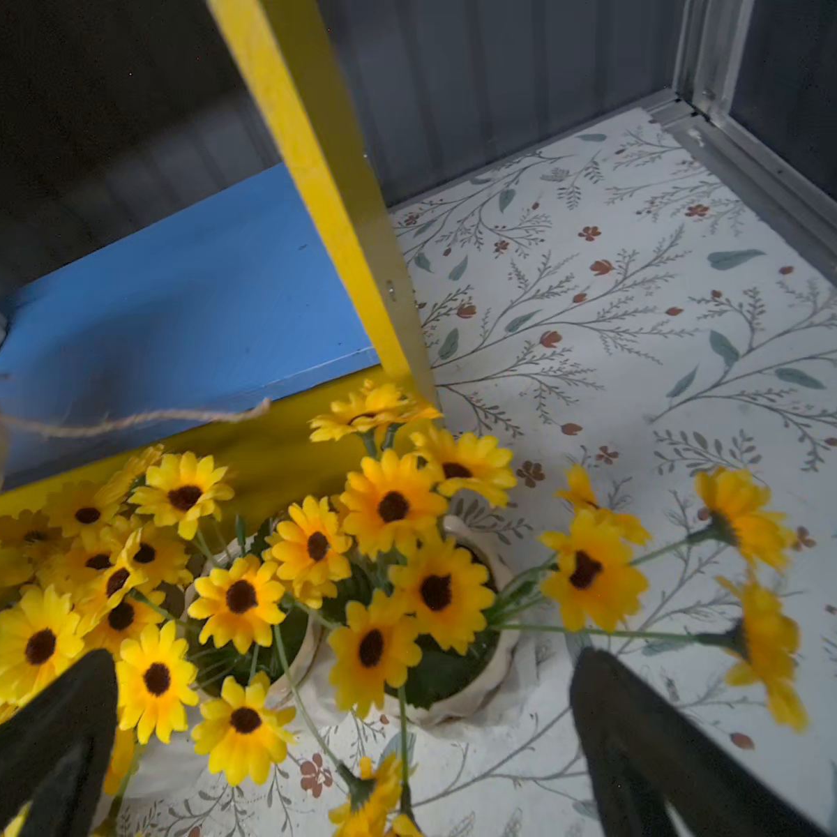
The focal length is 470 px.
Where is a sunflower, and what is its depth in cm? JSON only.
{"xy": [240, 594], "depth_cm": 19.2}
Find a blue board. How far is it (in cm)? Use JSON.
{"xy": [203, 315], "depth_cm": 28.3}
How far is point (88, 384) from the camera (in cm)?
29.1
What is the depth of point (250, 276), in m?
0.286
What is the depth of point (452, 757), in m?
0.243
